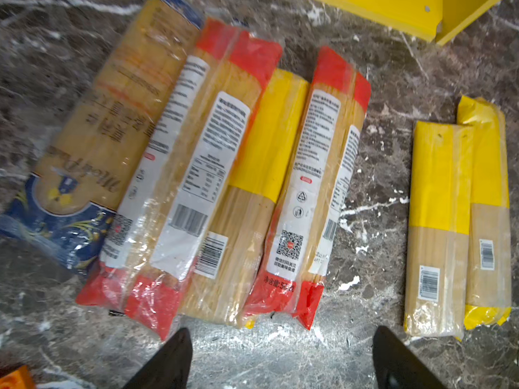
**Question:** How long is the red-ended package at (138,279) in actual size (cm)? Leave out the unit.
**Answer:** 26.8

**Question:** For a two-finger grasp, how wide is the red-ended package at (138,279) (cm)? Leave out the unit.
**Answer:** 7.3

